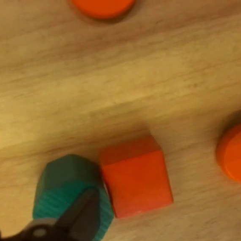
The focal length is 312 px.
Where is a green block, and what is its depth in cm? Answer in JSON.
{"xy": [70, 175], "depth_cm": 15.4}
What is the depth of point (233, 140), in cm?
17.5
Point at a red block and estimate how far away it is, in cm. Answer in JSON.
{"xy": [140, 182], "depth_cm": 15.7}
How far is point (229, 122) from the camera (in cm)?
18.3
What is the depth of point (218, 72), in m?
0.173
